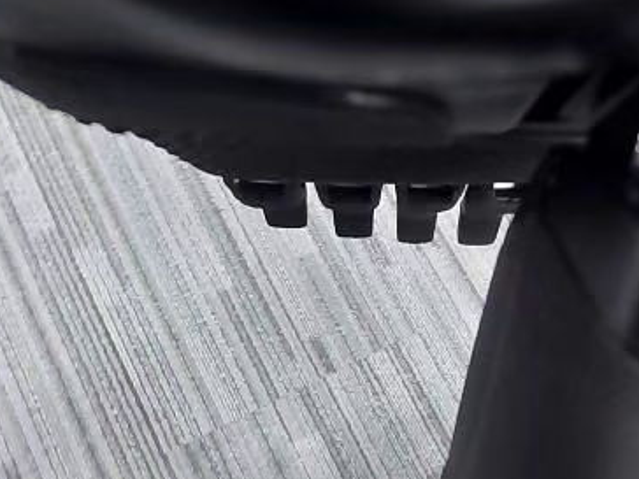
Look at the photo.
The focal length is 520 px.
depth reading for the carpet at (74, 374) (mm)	561
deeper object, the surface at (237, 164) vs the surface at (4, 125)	surface at (4, 125)
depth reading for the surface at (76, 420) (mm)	543
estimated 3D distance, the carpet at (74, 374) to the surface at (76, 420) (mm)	46
